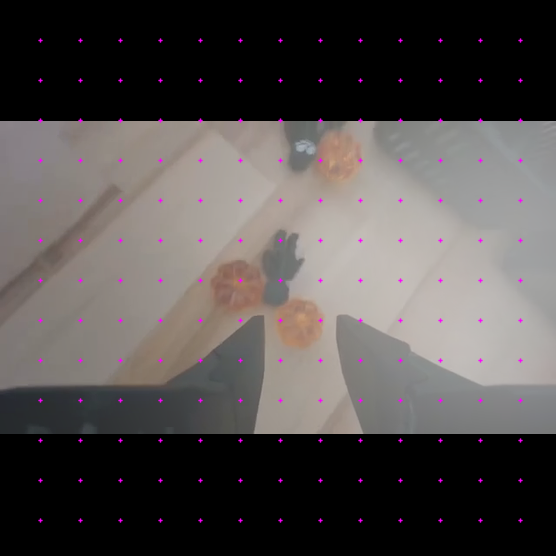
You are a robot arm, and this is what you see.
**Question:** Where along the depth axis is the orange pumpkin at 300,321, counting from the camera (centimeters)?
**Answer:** About 13.1 centimeters

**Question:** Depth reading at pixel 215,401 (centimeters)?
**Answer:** About 4.4 centimeters

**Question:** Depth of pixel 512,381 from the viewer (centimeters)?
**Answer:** About 17.1 centimeters

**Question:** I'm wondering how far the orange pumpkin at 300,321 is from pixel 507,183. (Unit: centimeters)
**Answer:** About 10.7 centimeters

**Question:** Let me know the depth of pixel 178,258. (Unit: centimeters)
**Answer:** About 12.8 centimeters

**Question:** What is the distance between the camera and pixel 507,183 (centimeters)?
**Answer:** About 11.8 centimeters

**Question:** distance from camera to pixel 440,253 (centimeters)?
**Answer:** About 16.3 centimeters

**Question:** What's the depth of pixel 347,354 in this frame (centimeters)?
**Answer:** About 9.1 centimeters

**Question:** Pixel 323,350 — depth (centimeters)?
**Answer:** About 14.2 centimeters

